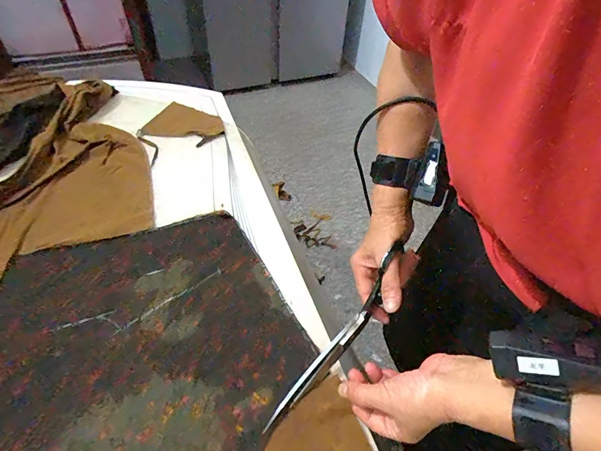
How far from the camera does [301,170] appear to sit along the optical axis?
158.7cm

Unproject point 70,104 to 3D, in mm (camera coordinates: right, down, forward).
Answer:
(-413, -217, 624)

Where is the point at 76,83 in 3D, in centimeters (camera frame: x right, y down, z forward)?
(-43.4, -27.5, 67.5)

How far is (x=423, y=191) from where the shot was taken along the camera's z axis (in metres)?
0.398

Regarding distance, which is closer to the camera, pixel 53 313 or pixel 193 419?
pixel 193 419

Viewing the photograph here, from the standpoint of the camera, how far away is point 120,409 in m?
0.380

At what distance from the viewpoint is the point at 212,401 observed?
39.1 cm

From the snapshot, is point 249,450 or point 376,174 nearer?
point 249,450

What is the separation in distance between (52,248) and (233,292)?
26.6 centimetres

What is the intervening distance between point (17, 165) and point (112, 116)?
0.188 m

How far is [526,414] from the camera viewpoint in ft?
0.854

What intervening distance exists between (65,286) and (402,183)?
459mm

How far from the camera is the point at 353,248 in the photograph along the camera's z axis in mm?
1408

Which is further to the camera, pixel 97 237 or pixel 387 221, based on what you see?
pixel 97 237

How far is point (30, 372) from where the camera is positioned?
0.398m

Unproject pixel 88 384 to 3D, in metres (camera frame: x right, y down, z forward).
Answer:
(-0.241, 0.180, 0.395)

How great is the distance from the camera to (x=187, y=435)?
0.368 m

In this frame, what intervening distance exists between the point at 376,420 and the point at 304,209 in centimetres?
116.8

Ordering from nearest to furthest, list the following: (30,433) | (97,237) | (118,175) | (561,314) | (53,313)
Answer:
(561,314) → (30,433) → (53,313) → (97,237) → (118,175)

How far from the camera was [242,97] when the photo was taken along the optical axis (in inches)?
58.52

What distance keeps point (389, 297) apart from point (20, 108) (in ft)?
2.265

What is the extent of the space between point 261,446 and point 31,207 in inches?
18.74

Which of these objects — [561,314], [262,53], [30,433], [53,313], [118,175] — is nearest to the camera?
[561,314]
